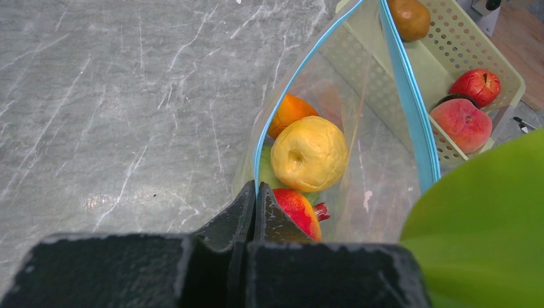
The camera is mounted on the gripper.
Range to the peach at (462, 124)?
Roughly 0.373 m from the viewpoint.
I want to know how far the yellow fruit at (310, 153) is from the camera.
0.234 m, roughly.
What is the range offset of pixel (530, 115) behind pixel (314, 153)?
Pixel (530, 115) sits 0.328 m further back.
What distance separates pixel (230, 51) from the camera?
0.399 m.
